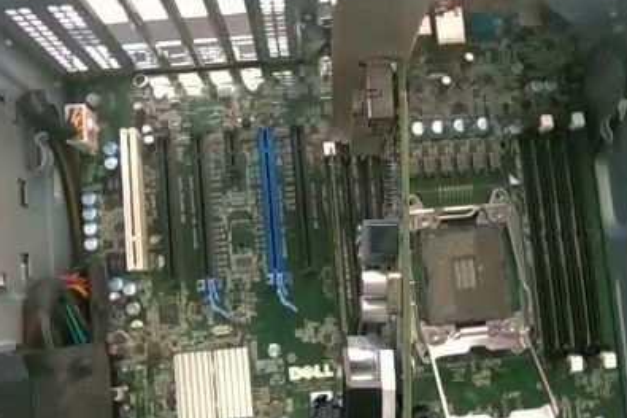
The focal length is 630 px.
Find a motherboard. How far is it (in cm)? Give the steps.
Location: (238, 220)
Edges: (110, 306), (602, 242)
Apparent size = sqrt((602 - 110)**2 + (306 - 242)**2) = 496 px
Physical size ~ 30.7 cm
Depth = focal length * physical size / apparent size = 630 * 30.7 / 496 = 39.0 cm
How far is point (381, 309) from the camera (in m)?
0.15
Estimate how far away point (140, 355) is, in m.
0.37
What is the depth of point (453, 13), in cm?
37.6
